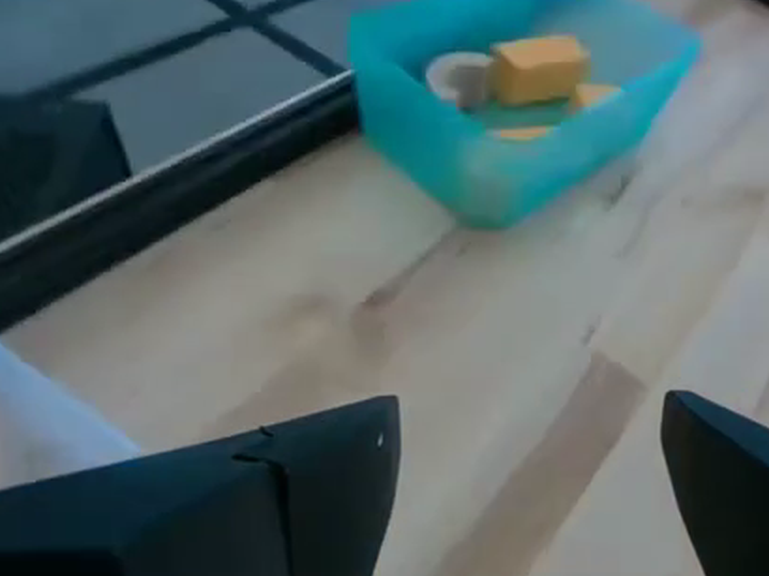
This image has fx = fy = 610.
camera frame: the location of the tan block located at (539, 64) relative to the teal bin located at (494, 177), as left/right, up/down, forward/back distances? Report lengths in centimetres.
Answer:
Right 3.1 cm, up 9.3 cm, forward 9.2 cm
Does the tan block located at (539, 64) come in narrower than 2 cm? (yes/no)
Answer:
No
